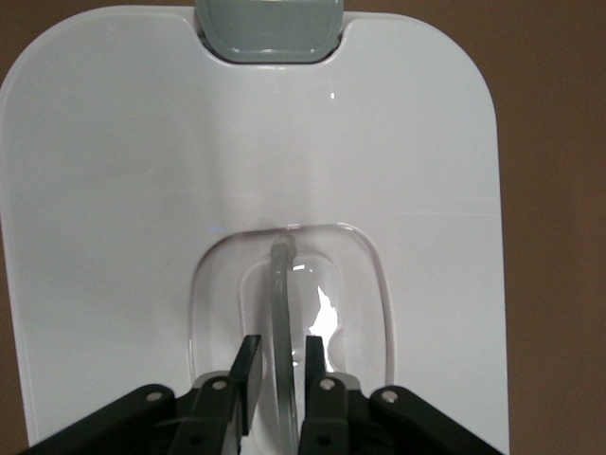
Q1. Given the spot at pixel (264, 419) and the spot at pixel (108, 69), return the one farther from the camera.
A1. The spot at pixel (264, 419).

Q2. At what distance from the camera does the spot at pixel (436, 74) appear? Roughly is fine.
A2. 7 inches.

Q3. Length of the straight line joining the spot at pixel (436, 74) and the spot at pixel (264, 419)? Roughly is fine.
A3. 7 inches.

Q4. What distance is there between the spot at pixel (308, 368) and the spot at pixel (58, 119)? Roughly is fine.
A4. 5 inches.

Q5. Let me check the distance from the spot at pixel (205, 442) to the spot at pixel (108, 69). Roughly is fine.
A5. 6 inches.

